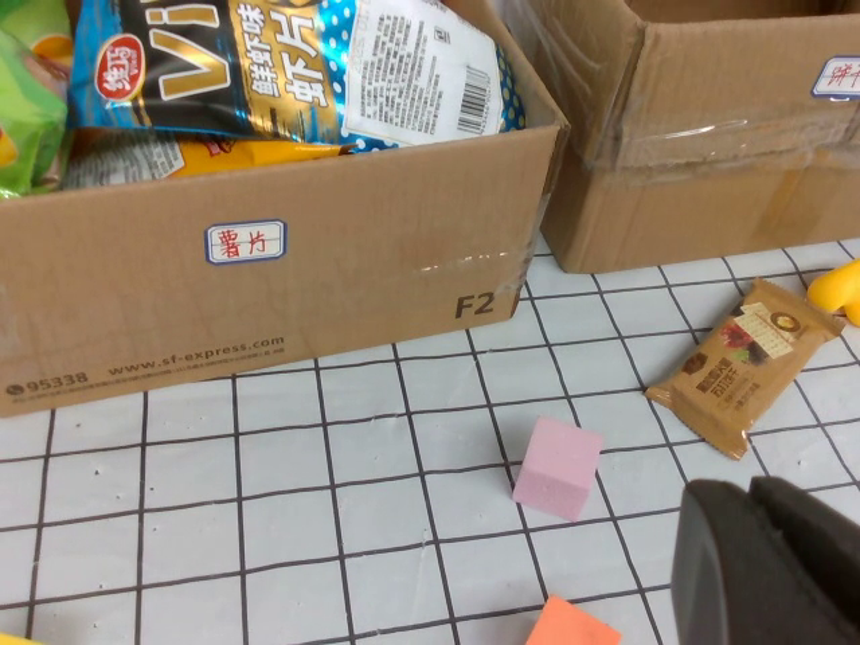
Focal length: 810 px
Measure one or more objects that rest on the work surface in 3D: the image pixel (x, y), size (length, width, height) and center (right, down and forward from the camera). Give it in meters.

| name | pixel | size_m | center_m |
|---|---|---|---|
| pink cube | [556, 476] | [0.035, 0.034, 0.034] | [0.065, 0.078, 0.418] |
| brown snack packet | [738, 372] | [0.127, 0.057, 0.018] | [0.190, 0.025, 0.491] |

